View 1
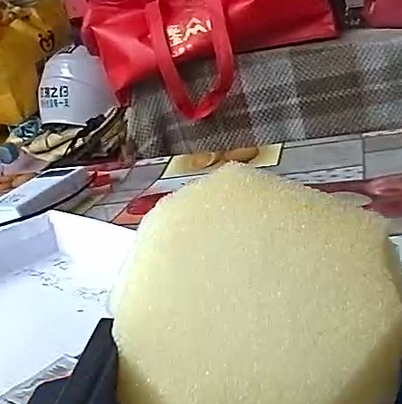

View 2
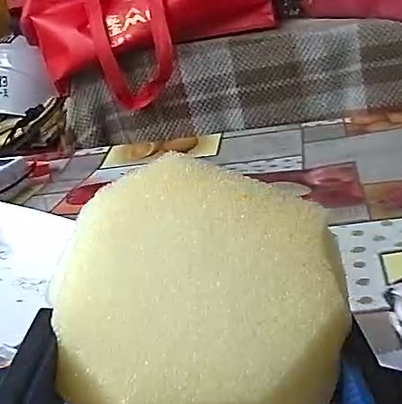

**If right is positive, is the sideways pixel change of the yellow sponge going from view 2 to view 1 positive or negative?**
Positive.

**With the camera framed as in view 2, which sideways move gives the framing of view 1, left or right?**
Left.

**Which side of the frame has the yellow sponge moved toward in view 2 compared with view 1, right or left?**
Left.

